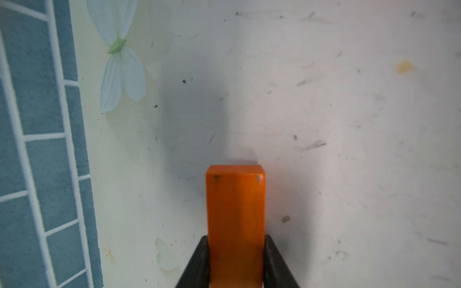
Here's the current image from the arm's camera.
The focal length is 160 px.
Next target the orange block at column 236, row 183: what gripper-frame move gets the fingertips there in cm? Round it. Answer in a sentence. Answer: The fingertips will meet the orange block after a gripper-frame move of 0 cm right, 4 cm up and 0 cm back.
